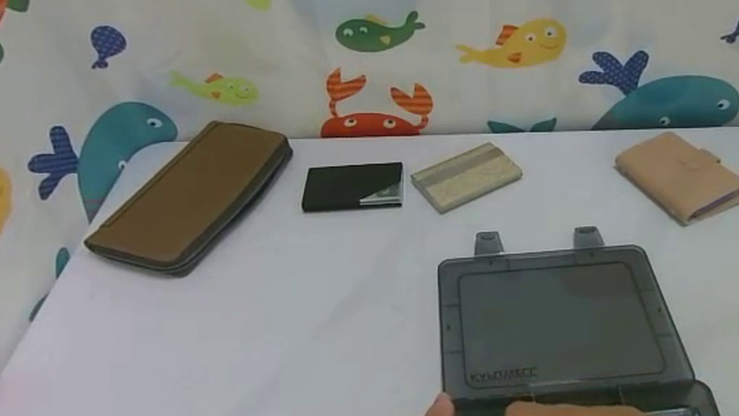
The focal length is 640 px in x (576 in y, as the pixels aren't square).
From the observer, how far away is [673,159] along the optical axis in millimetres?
587

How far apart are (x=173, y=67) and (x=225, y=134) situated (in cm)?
8.7

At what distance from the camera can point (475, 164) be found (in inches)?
25.10

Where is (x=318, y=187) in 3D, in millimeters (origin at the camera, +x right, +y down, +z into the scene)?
(-49, -23, 652)

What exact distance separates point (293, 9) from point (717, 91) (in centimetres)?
44.3

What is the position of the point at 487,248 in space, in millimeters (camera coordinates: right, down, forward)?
(106, 40, 565)

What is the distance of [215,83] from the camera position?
0.695 metres

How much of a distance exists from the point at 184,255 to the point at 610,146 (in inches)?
16.64

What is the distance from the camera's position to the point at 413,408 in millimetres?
464

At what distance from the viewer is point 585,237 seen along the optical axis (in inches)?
21.74

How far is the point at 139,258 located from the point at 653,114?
544 millimetres

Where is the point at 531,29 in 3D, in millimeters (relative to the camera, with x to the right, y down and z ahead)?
(156, -192, 598)

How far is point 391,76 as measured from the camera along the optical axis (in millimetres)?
664

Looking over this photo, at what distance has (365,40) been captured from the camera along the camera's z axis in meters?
0.634

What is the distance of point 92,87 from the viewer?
0.677m

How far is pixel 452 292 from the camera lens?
541 mm

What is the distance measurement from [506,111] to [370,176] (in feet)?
0.579
